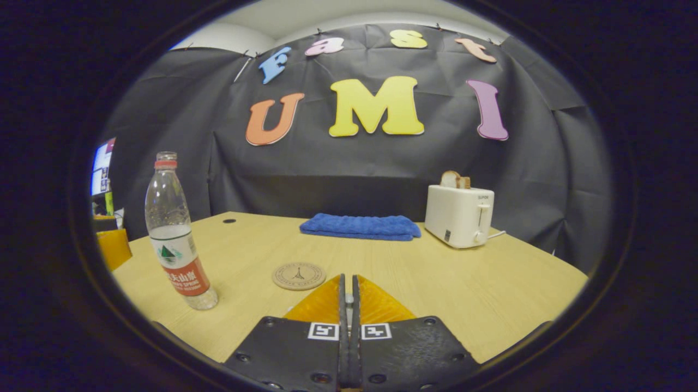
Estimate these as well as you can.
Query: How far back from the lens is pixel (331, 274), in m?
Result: 0.294 m
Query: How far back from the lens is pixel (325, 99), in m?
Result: 0.628 m
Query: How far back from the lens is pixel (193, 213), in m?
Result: 0.699 m
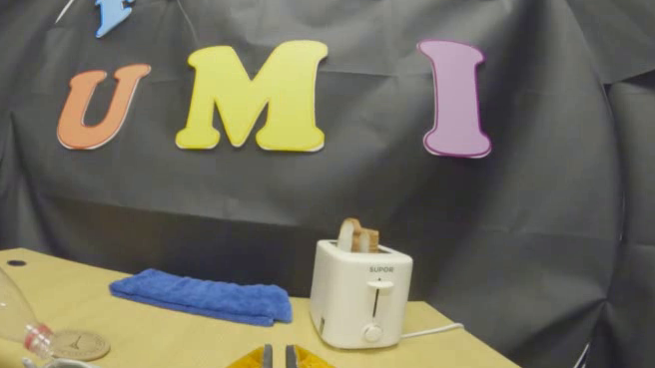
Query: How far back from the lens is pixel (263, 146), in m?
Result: 0.727 m
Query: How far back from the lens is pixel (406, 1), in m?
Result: 0.755 m
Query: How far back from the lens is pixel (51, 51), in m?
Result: 0.716 m
